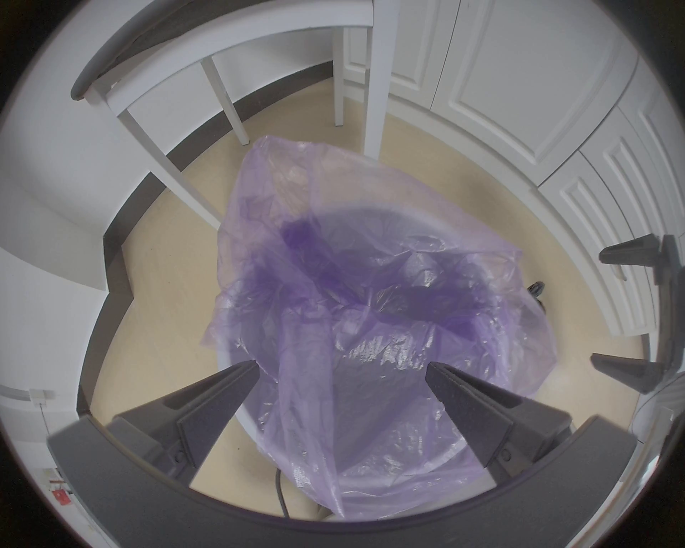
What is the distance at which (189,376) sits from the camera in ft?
1.072

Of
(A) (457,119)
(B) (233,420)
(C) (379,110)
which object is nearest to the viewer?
(C) (379,110)

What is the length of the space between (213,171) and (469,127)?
2.563 feet

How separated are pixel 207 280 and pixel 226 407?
432mm

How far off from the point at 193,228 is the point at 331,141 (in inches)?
18.72

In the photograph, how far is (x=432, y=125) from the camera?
466 millimetres

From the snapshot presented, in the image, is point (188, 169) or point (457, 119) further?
point (188, 169)

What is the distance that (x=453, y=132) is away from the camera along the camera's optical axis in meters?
0.436

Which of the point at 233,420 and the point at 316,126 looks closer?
the point at 233,420

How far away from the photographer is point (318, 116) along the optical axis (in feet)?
1.698

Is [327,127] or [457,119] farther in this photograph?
[327,127]

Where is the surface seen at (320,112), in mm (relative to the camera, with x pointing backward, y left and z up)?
(-524, 79, 575)

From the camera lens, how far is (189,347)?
13.61 inches

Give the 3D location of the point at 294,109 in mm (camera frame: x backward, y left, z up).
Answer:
(-537, 180, 622)

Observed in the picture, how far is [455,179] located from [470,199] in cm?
7.3

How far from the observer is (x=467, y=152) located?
0.452 metres

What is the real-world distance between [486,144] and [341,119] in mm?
453

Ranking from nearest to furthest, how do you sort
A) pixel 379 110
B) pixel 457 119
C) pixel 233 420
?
pixel 379 110
pixel 233 420
pixel 457 119

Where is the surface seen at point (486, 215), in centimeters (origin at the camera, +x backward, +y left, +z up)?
(-40.8, -38.9, 16.1)

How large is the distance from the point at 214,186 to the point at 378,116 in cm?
49.6

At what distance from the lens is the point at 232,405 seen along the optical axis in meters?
0.064

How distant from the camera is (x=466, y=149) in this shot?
1.468ft

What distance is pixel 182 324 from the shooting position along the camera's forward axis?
36.0 centimetres
